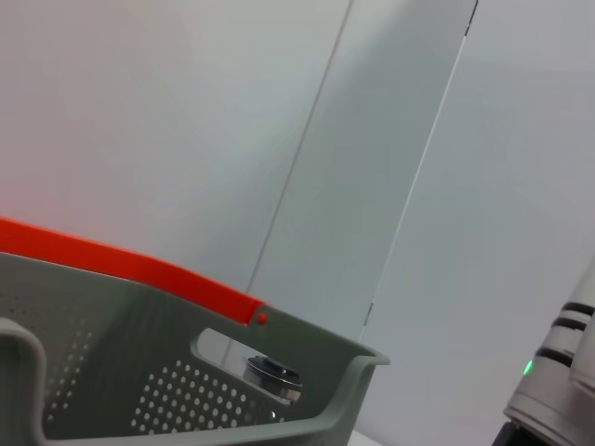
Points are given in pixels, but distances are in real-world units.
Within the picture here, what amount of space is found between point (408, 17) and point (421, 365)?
533 millimetres

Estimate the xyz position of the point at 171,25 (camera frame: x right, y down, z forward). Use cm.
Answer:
(-10.3, -17.4, 49.2)

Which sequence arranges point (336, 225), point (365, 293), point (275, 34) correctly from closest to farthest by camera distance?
point (275, 34)
point (336, 225)
point (365, 293)

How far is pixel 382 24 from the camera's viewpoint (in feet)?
2.513

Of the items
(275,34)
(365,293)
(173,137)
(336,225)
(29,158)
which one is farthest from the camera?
(365,293)

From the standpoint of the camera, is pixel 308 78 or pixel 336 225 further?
pixel 336 225

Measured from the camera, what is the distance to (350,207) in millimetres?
826

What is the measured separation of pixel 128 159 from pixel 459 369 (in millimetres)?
624

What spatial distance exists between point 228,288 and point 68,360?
13.8cm

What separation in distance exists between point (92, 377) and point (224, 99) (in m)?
0.285

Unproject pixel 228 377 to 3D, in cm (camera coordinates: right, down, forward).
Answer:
(-5.1, 12.0, 45.4)

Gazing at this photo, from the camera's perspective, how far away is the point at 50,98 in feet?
1.388

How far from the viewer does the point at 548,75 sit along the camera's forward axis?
89.3 cm

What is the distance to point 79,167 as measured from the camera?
1.494 feet

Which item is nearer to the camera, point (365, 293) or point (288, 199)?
point (288, 199)

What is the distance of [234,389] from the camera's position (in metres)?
0.447

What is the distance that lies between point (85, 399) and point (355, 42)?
0.519 metres

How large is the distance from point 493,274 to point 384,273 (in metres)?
0.177

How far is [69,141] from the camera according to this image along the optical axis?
443 mm

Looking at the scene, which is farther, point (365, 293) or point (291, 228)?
point (365, 293)

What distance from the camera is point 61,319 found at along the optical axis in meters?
0.445

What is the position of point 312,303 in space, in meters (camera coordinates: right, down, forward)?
(0.030, 0.108, 0.803)

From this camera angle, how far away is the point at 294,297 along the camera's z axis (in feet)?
2.490
